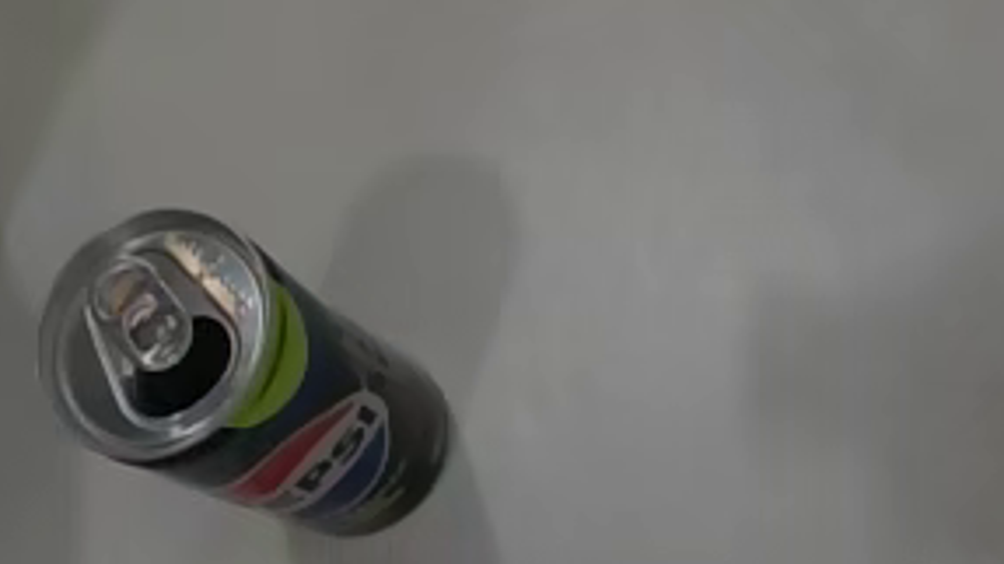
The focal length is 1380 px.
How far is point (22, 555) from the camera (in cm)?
38.1
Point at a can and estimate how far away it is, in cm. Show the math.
Position in the image: (243, 387)
Endpoints: (193, 488), (296, 281)
Apparent size = sqrt((296 - 193)**2 + (488 - 281)**2) = 231 px
Real size ~ 4.7 cm
Distance = focal length * real size / apparent size = 1380 * 4.7 / 231 = 28.1 cm
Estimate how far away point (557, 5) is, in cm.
39.6
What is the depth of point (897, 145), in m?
0.362
